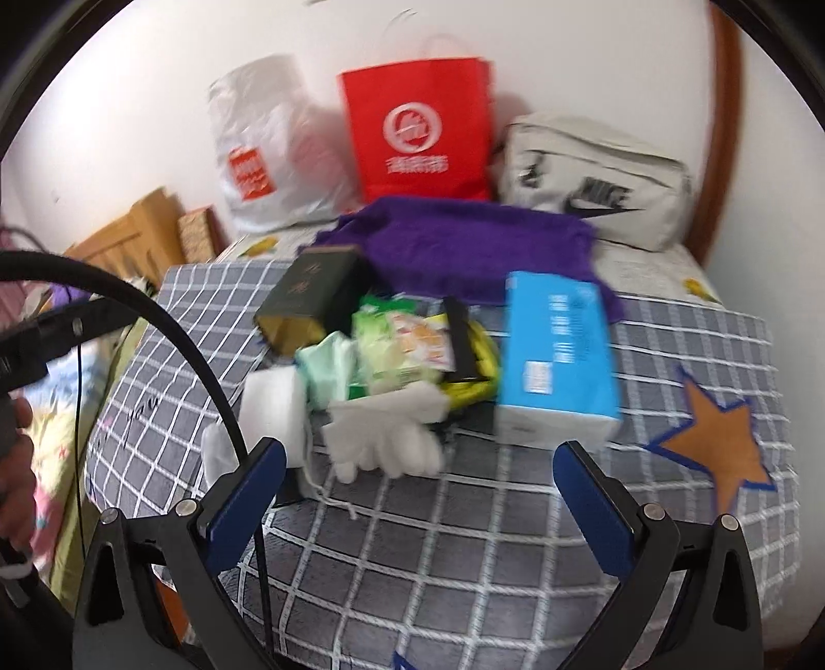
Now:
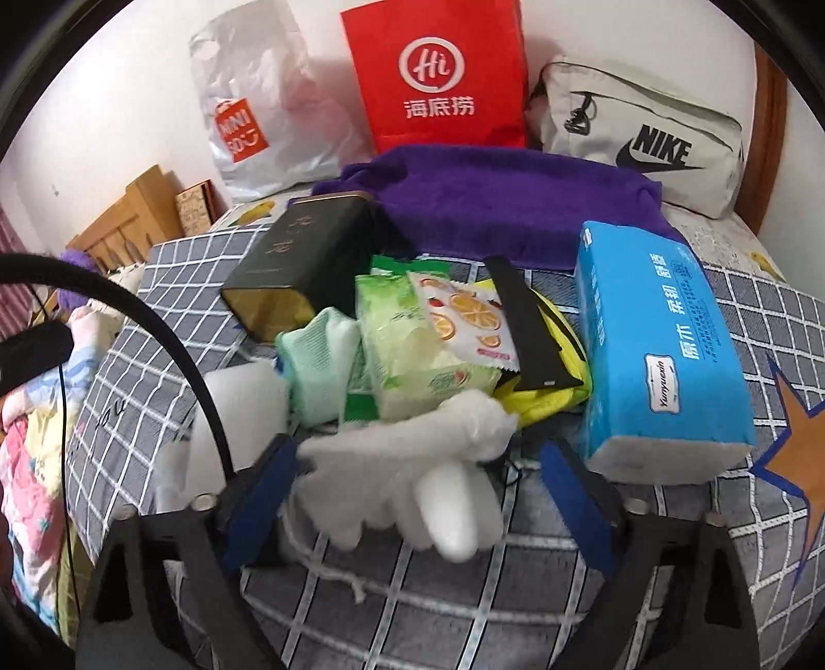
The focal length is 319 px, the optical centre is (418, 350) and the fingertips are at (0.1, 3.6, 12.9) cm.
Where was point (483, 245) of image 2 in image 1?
[442, 288]
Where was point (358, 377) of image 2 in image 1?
[355, 376]
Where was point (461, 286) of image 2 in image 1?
[420, 320]
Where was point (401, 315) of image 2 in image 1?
[382, 337]
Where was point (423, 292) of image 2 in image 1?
[395, 324]
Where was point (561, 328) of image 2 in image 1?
[483, 346]
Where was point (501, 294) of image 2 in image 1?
[451, 323]
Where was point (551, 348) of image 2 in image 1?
[471, 358]
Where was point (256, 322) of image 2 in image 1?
[276, 339]
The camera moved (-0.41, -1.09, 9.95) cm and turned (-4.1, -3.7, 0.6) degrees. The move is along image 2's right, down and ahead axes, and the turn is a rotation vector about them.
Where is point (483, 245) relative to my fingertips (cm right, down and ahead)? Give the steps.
Same point in image 1: (442, 288)
Lens distortion: too large to triangulate
Depth ~ 23.6 cm
Right of the camera ~ 5.1 cm
Down from the camera ~ -8.2 cm
Offset = (right, down, depth) - fingertips = (5.1, -8.2, 23.6) - (0.1, 3.6, 12.9) = (5.0, -11.8, 10.7) cm
Between the fingers? no
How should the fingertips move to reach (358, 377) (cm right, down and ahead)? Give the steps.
Same point in image 1: (355, 376)
Lens distortion: small
Without the rotation = (355, 376) rotated by (4.1, 3.7, -0.6) degrees = (376, 353)
Shift in y = 353 - 377 = -24 px
Pixels from centre = 353 - 350 = 3 px
Depth = (focal length * move down - pixels from centre * move ahead) / shift = (319 * (-1.09) - 3 * 9.95) / (-24) = (-347.71 - 29.85) / (-24) = -377.56 / (-24) = 15.7 cm
Right of the camera = (x - centre x) * depth / focal length = (358 - 418) * 15.7 / 319 = -3.0 cm
Down from the camera = (y - centre y) * depth / focal length = (377 - 350) * 15.7 / 319 = 1.3 cm
Offset = (right, down, depth) - fingertips = (-3.0, 1.3, 15.7) - (0.1, 3.6, 12.9) = (-3.1, -2.3, 2.8) cm
Between the fingers? no
